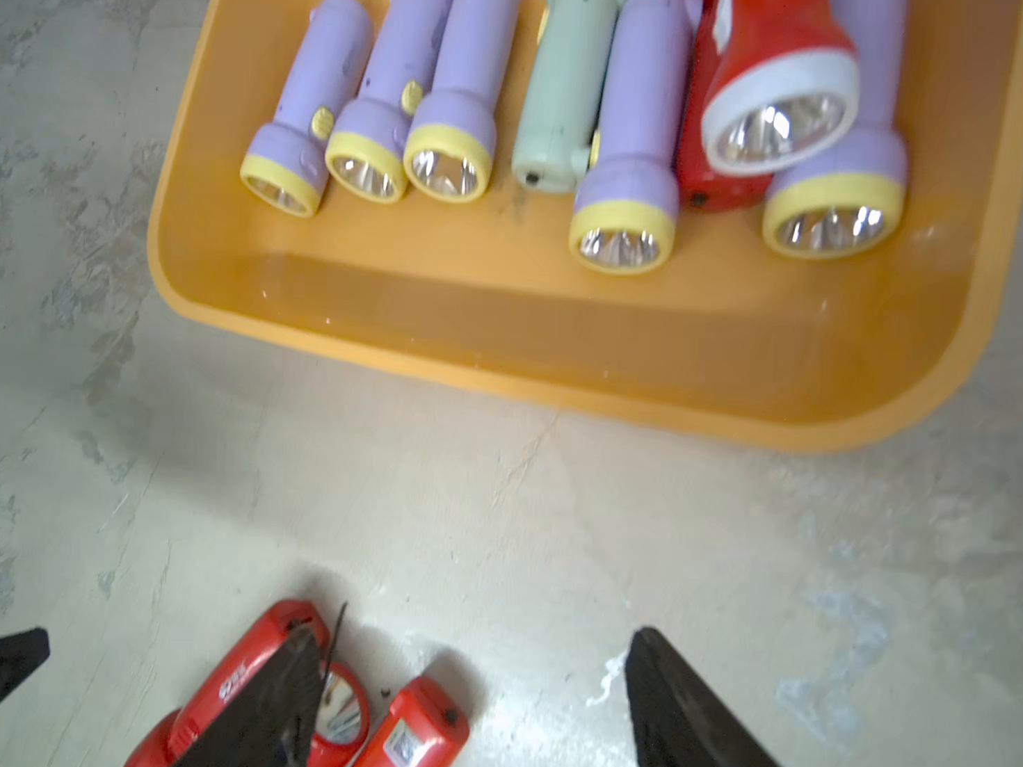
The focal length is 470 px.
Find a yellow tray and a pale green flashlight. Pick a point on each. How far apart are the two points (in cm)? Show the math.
Yellow tray: pixel (744, 345), depth ≈ 21.7 cm
Pale green flashlight: pixel (549, 163), depth ≈ 22.3 cm
Difference in the image plane ≈ 12.1 cm
Depth difference = 22.3 - 21.7 = 0.6 cm
Total distance = √(difference in the image plane² + depth difference²) = √(12.1² + 0.6²) = 12.1 cm
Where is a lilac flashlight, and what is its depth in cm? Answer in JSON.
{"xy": [285, 174], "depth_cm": 27.1}
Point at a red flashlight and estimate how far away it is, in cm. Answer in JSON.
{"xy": [420, 739], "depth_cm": 21.2}
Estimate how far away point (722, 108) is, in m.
0.166
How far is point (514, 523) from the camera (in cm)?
24.2
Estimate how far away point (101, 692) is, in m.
0.314
